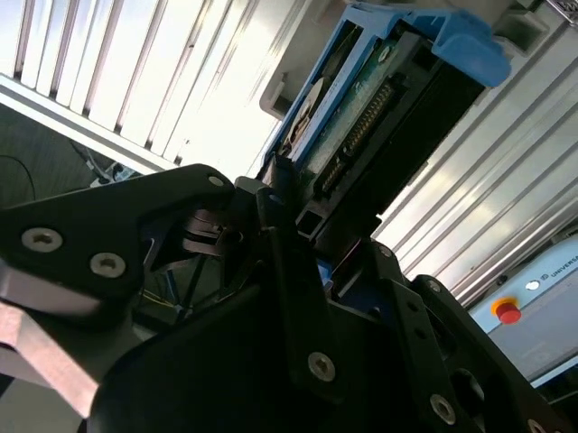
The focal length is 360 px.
Need depth of the point at (433, 78) from the camera.
[A] 10.2 cm
[B] 7.2 cm
[C] 14.3 cm
[D] 5.1 cm
-> [A]
In terms of distance from the camera, does the point at (292, 373) exceed the point at (265, 17)?
[A] Yes
[B] No
-> [B]
The point at (79, 38) is how far from the camera?
[A] 64.0 cm
[B] 22.9 cm
[C] 38.3 cm
-> [C]
Check which of the point at (130, 350) and the point at (39, 169) is farther from the camera.
[A] the point at (39, 169)
[B] the point at (130, 350)
-> [A]
Now find how far the point at (130, 350) is from the point at (265, 17).
[A] 78.4 cm
[B] 37.7 cm
[C] 54.3 cm
[D] 26.1 cm
-> [B]
Camera-to-point at (470, 259) range?
[A] 29.8 cm
[B] 51.5 cm
-> [B]
